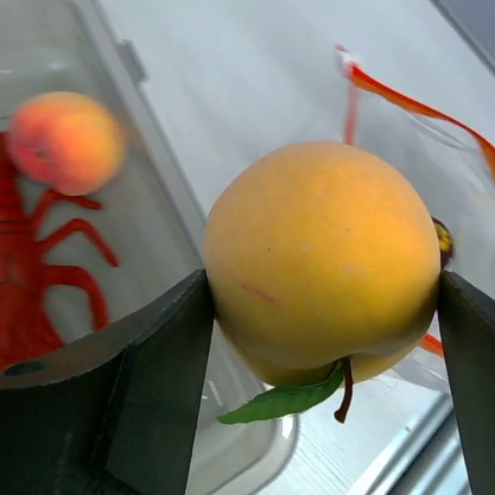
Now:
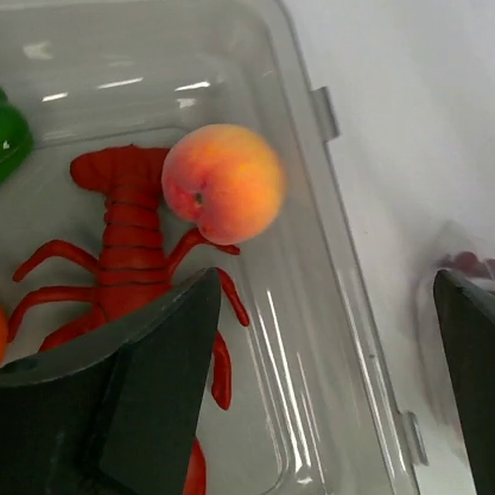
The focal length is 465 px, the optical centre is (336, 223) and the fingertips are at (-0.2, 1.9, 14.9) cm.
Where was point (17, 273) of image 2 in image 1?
out of view
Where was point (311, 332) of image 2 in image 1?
[180, 267]
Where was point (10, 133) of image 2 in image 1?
out of view
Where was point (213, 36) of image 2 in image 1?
[41, 26]
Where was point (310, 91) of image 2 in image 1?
[116, 46]
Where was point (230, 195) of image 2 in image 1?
[63, 142]
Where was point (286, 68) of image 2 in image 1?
[97, 33]
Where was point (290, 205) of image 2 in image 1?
[133, 155]
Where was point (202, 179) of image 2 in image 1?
[36, 133]
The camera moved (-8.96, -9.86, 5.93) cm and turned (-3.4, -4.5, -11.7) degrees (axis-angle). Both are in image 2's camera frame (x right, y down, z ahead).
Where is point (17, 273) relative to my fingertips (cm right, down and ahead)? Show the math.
Match in image 1: out of view, so can't triangulate
Estimated depth ≈ 29.9 cm
Right of the camera ≈ -20.9 cm
Down from the camera ≈ 3.2 cm
From the fingertips = (right, down, depth) - fingertips = (-20.9, 3.2, 29.9) - (-0.2, 1.9, 14.9) = (-20.7, 1.3, 15.0) cm
If I closed now, would that point be between the fingertips? no
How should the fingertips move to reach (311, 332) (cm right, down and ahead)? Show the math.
Match in image 1: (180, 267)
Lens distortion: small
With the camera's turn undone = (180, 267) rotated by (3.4, 4.5, 11.7) degrees = (217, 211)
Disparity in y = 211 - 332 = -121 px
Pixels from centre = 211 - 223 = -12 px
Depth = (focal length * move down - pixels from centre * move ahead) / disparity = (465 * (-9.86) - (-12) * 5.93) / (-121) = (-4584.9 - (-71.16)) / (-121) = -4513.74 / (-121) = 37.3 cm
Right of the camera = (x - centre x) * depth / focal length = (311 - 336) * 37.3 / 465 = -2.0 cm
Down from the camera = (y - centre y) * depth / focal length = (332 - 223) * 37.3 / 465 = 8.7 cm
From the fingertips = (right, down, depth) - fingertips = (-2.0, 8.7, 37.3) - (-0.2, 1.9, 14.9) = (-1.8, 6.8, 22.4) cm
If I closed now, would that point be between the fingertips? no
